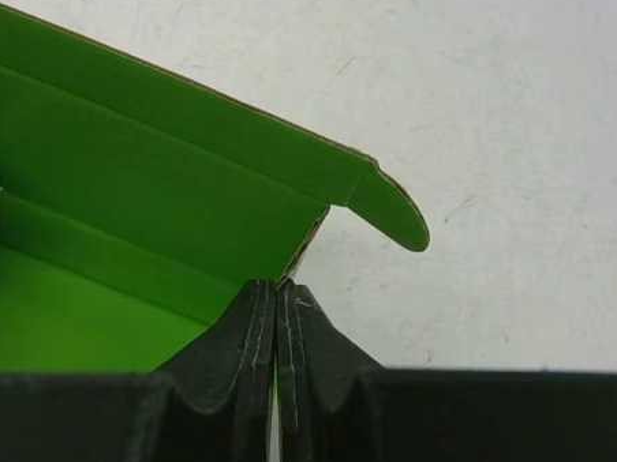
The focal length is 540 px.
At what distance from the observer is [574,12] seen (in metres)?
0.360

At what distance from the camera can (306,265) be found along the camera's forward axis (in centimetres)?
23.3

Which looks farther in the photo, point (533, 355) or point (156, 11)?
point (156, 11)

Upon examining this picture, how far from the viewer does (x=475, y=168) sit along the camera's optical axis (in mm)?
280

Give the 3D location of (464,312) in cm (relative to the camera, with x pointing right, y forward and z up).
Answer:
(6.8, 24.1, -3.6)

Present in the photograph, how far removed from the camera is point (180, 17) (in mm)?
284

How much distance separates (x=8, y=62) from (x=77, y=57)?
2.2 centimetres

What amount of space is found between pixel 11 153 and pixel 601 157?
11.49 inches

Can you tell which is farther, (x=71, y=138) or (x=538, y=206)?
(x=538, y=206)

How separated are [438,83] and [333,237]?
121mm

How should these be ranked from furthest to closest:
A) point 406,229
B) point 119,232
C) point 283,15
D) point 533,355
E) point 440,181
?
point 283,15 → point 440,181 → point 533,355 → point 119,232 → point 406,229

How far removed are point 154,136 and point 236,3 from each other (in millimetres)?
200

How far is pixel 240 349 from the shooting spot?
83mm

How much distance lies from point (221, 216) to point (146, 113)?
1.44 inches

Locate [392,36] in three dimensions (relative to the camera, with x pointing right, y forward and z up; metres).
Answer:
(0.049, 0.312, 0.114)

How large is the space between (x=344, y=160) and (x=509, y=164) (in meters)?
0.198

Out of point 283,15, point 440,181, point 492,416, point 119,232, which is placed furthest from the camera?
point 283,15

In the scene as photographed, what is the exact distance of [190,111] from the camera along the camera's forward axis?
116 millimetres

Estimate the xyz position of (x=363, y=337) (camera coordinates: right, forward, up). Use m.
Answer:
(0.022, 0.225, -0.044)

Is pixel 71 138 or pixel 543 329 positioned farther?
pixel 543 329

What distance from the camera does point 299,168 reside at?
120 mm

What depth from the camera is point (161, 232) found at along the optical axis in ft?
0.539

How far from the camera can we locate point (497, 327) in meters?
0.241
